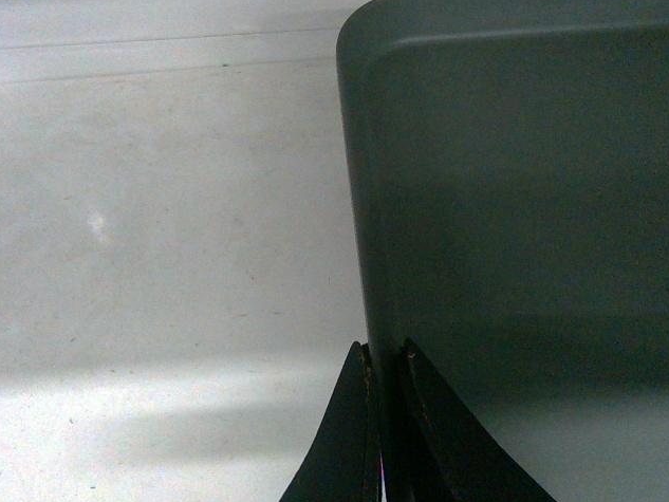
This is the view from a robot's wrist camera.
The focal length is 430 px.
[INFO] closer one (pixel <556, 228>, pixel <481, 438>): pixel <481, 438>
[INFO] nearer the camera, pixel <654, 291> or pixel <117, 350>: pixel <654, 291>
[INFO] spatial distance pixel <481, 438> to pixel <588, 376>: 0.049 m
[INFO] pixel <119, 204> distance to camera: 0.218 m
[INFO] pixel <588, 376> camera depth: 0.100 m
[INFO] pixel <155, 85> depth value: 0.269 m
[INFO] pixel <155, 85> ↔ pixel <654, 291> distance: 0.278 m
